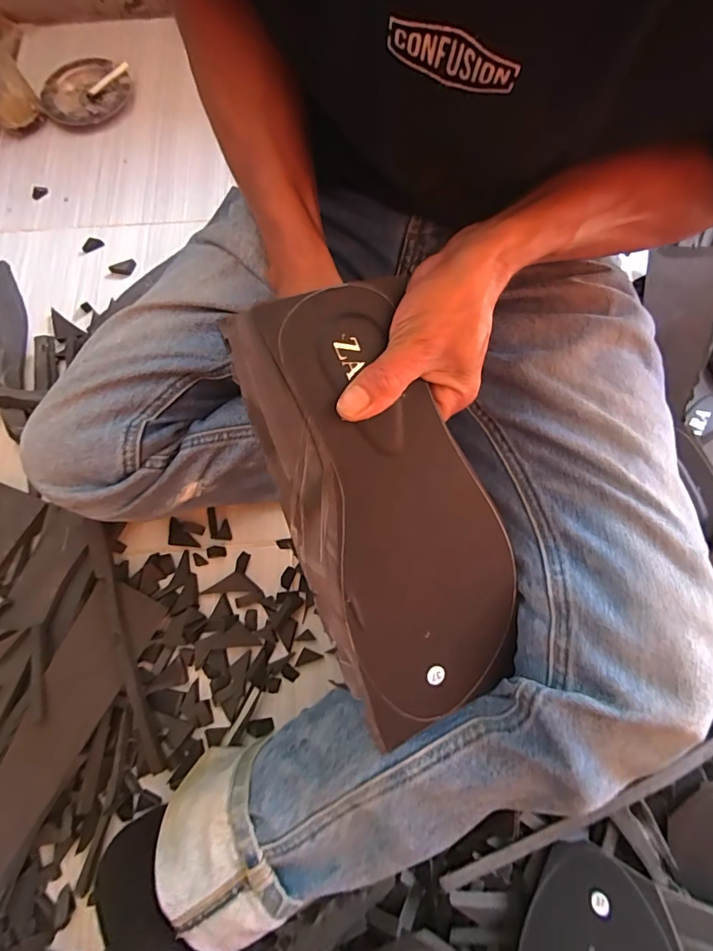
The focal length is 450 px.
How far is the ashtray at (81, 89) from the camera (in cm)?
62.2
